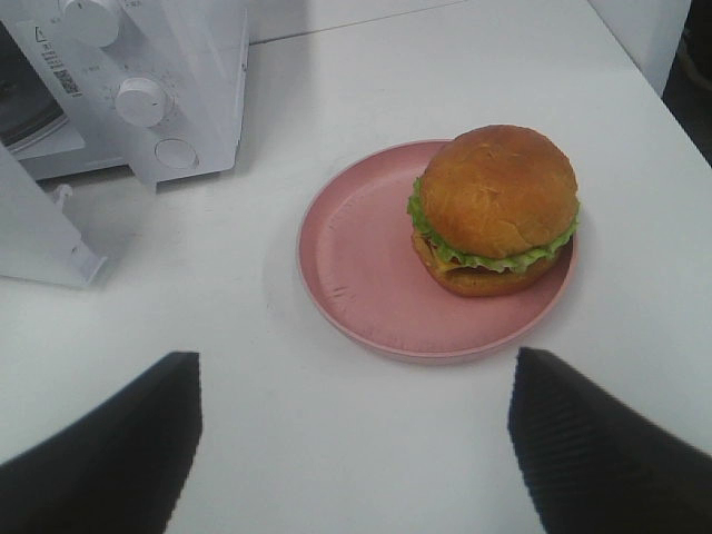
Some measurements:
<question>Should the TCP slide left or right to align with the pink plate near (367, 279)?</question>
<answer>The pink plate near (367, 279)? right.</answer>
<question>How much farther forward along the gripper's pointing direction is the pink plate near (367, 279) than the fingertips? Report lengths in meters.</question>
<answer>Roughly 0.289 m.</answer>
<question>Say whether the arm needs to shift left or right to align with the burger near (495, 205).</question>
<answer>That's right.</answer>
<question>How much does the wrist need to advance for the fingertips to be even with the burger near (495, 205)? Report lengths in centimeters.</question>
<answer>Something like 23.2 cm.</answer>
